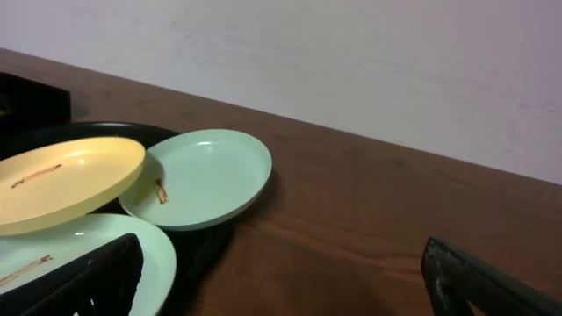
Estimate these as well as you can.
[INFO] the mint-green plate located at (207, 165) left/right from fingers (mm): 98 left
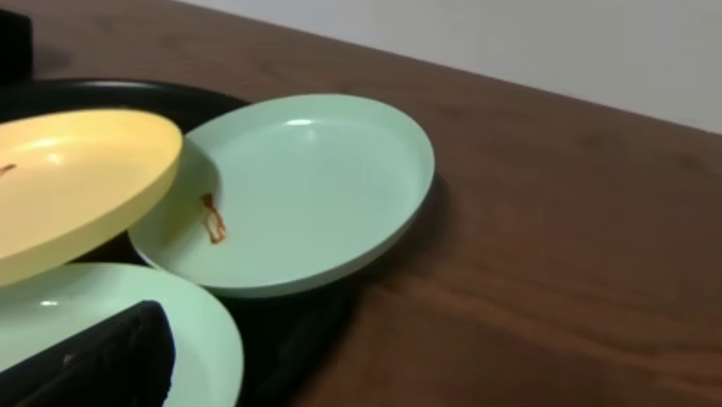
[INFO] the yellow plate located at (14, 194) left/right from fingers (mm): 259 left
